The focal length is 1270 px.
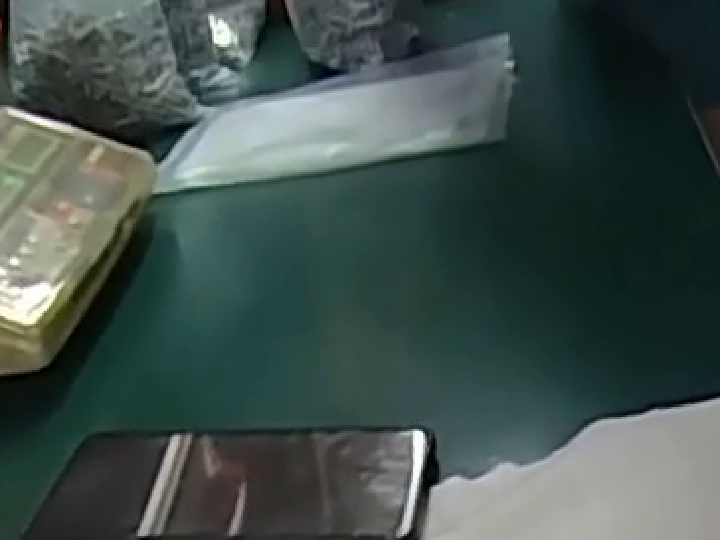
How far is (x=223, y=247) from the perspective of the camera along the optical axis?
92.5cm

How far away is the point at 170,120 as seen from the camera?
1.033 meters

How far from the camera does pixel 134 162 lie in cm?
85.6

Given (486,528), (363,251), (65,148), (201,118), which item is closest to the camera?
(486,528)

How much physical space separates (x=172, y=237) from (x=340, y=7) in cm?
27.5

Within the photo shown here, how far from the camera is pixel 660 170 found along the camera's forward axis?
0.984 metres

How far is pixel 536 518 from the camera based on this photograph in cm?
47.6

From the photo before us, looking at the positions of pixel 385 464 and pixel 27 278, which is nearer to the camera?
pixel 385 464

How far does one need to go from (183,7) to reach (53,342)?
51.5 cm

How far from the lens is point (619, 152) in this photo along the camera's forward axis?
3.139 ft

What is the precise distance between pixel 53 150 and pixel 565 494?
0.468m

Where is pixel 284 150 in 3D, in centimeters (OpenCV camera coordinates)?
(-5.4, -8.5, 90.9)

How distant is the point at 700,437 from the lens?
1.654ft

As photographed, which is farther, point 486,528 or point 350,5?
point 350,5

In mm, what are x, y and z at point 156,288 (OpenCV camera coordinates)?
(-145, 13, 907)

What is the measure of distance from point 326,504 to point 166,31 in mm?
630

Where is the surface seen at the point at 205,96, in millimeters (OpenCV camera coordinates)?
(-132, -149, 1086)

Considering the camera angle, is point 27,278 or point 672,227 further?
point 672,227

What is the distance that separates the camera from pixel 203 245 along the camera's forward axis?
0.917 m

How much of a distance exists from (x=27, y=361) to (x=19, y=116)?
26.0 cm

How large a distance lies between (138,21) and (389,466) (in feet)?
1.955

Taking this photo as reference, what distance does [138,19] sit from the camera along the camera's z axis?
3.323ft

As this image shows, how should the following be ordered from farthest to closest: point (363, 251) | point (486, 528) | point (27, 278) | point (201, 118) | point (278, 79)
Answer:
point (278, 79) → point (201, 118) → point (363, 251) → point (27, 278) → point (486, 528)
